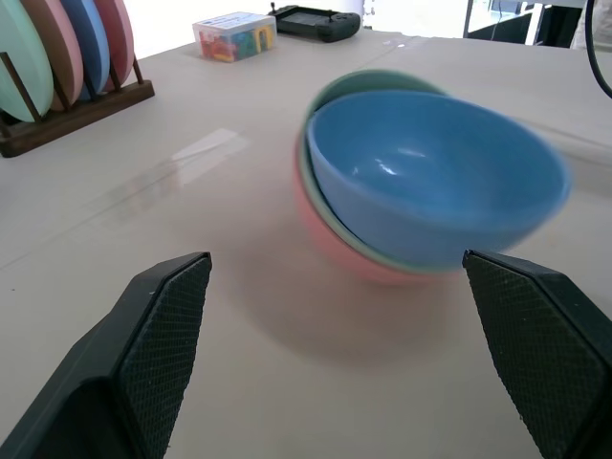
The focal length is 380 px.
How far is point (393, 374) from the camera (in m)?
0.20
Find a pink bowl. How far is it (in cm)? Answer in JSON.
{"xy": [351, 260], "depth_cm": 20.6}
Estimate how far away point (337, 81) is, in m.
0.24
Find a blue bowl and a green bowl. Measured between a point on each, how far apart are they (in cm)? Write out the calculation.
Blue bowl: pixel (430, 176), depth ≈ 26.2 cm
Green bowl: pixel (364, 80), depth ≈ 25.7 cm
Offset across the image ≈ 8.0 cm
Depth offset = 26.2 − 25.7 = 0.5 cm
Distance = √(offset across the image² + depth offset²) = √(8.0² + 0.5²) = 8.0 cm
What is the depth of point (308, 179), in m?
0.20
